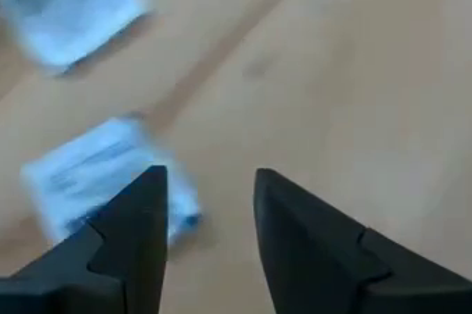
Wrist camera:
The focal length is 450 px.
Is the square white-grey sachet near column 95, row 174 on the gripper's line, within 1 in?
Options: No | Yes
No
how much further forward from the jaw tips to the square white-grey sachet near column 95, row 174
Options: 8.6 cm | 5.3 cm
5.3 cm
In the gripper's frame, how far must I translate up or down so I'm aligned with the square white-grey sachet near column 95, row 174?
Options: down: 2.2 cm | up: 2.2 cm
down: 2.2 cm
